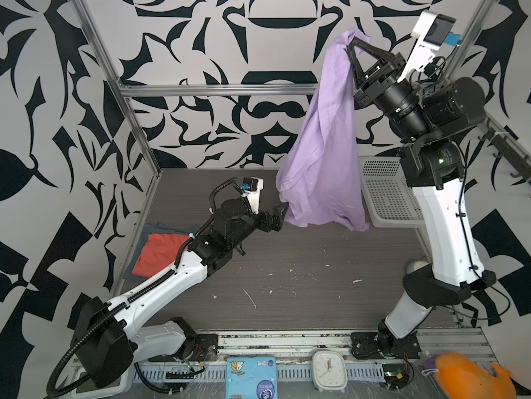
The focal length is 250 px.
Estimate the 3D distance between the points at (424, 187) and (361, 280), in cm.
56.3
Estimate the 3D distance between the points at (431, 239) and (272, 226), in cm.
35.2
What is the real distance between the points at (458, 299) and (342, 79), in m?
0.416
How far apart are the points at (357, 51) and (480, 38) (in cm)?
69.8
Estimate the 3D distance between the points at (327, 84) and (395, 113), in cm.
12.6
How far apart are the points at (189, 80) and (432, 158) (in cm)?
86.1
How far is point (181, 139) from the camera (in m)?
1.148
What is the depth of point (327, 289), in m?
0.875
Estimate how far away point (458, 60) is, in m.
0.864
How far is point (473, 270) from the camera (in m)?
0.423
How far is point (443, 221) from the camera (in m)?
0.419
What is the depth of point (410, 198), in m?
1.103
